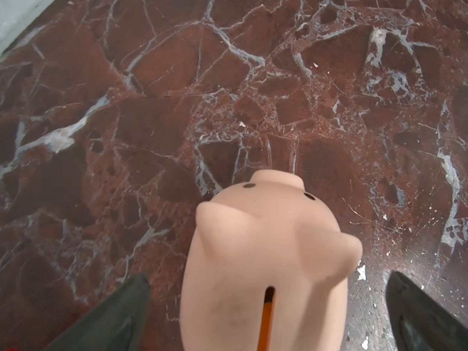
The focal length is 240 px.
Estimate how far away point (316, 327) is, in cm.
10.9
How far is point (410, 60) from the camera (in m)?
0.272
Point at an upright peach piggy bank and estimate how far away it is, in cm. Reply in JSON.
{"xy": [266, 270], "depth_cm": 11.0}
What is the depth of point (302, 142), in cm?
23.6
